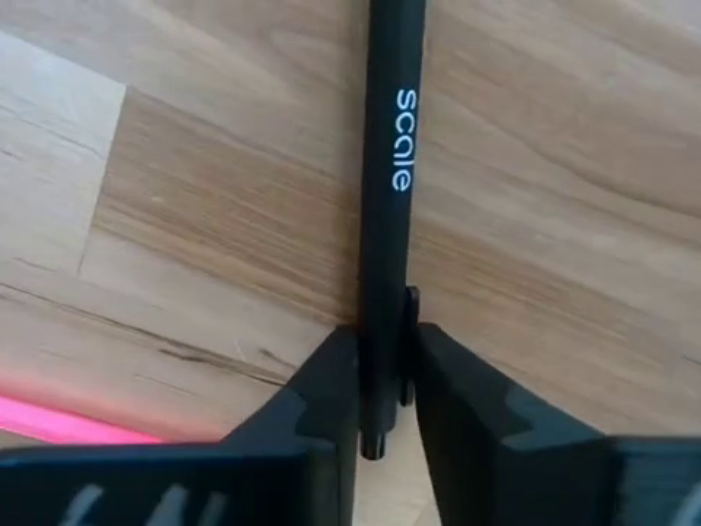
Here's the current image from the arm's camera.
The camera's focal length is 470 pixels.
Estimate depth: the black pen at (387, 161). Use centimeters. A rough figure will do. ~9 cm
I'd like the distance from the camera to pixel (31, 310). Use centimeters. A rough figure will do. ~11 cm
I'd like to know which is nearer the camera: pixel (396, 460) or pixel (457, 225). Pixel (457, 225)
How far is pixel (387, 63) from where the picture was taken, in centimeters? A rough figure will do. ~8 cm
What's the distance from my viewpoint to pixel (339, 146), in centimeters? A rough figure will do. ~9 cm
distance from camera to pixel (5, 27), in centimeters? A rough figure will do. ~9 cm
If I'm looking through this camera, how far away is pixel (6, 120), in centimeters? A rough figure will do. ~9 cm
